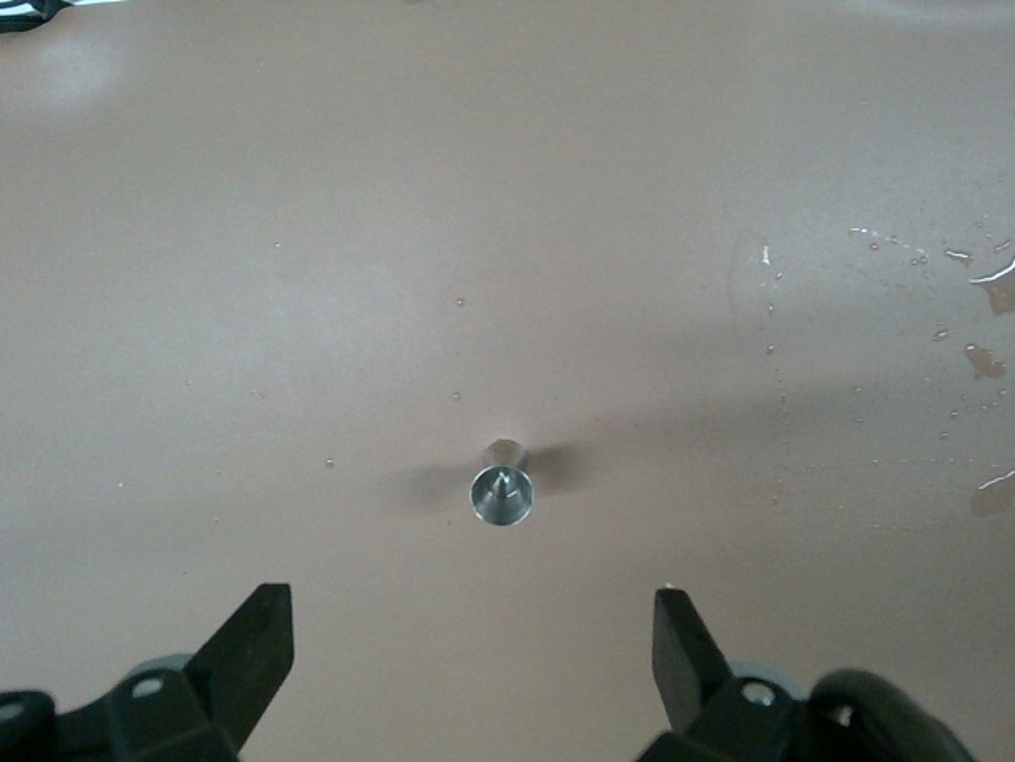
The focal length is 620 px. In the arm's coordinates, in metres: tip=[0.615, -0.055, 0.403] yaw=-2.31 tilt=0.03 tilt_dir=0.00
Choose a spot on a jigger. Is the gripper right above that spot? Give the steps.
Jigger: at (501, 492)
Where the gripper would land: (510, 425)
Gap right in the image ≈ -0.006 m
Gap up in the image ≈ -0.039 m
Image right, in the arm's axes = (cos(yaw), sin(yaw)) = (cos(-2.31), sin(-2.31)) = (-0.674, -0.739)
Image up, in the arm's axes = (-sin(yaw), cos(yaw)) = (0.739, -0.674)
Move = gap right * image right + gap up * image up = -0.006 * (-0.674, -0.739) + (-0.039) * (0.739, -0.674) = (-0.025, 0.031) m
Target = tip + move = (0.615, -0.055) + (-0.025, 0.031) = (0.590, -0.024) m
Length of the move = sqrt((-0.025)^2 + 0.031^2) = 0.040 m
Lined up (within 0.02 m)? 0.040 >= 0.02, so no
